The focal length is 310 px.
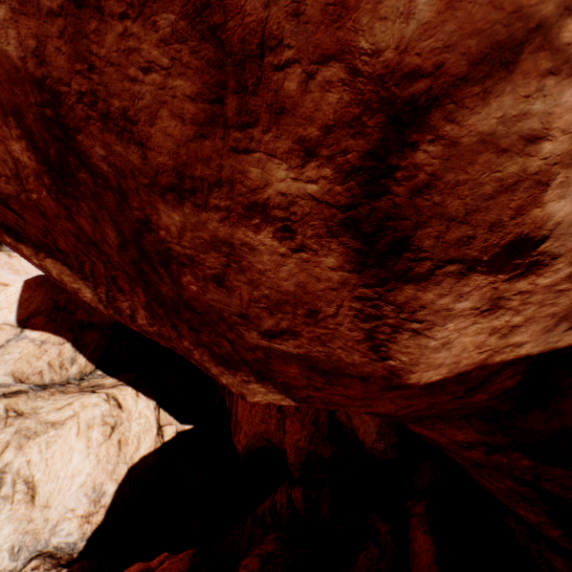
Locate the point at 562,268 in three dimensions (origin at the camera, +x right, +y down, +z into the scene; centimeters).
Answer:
(113, -7, 128)

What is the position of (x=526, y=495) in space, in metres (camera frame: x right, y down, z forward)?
(2.32, 2.02, 3.03)

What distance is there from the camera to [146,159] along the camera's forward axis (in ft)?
4.41

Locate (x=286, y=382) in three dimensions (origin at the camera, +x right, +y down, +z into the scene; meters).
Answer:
(0.00, 0.90, 2.89)

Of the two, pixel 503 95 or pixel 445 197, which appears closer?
pixel 503 95

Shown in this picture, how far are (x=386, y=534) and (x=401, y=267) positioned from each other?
6418mm

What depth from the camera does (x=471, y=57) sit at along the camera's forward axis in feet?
2.66

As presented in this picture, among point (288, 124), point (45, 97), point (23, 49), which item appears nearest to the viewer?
point (288, 124)

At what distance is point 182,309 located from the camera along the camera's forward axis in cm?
254

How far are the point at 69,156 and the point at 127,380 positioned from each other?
406 inches

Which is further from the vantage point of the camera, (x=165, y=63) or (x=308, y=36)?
(x=165, y=63)

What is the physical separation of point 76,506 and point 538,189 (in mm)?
10810

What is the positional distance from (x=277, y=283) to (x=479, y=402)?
1.84 meters

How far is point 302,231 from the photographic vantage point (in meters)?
1.33

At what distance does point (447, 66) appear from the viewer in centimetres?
84

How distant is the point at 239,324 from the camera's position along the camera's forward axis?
79.6 inches

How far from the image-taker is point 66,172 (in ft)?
5.54

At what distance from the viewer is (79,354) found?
10.2 meters

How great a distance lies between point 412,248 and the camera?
1252 millimetres

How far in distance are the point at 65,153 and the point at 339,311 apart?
1.65 meters

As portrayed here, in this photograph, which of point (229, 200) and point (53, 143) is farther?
point (53, 143)

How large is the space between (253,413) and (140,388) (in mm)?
3898

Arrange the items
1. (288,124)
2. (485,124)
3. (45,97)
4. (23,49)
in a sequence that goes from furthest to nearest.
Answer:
(45,97) > (23,49) > (288,124) > (485,124)
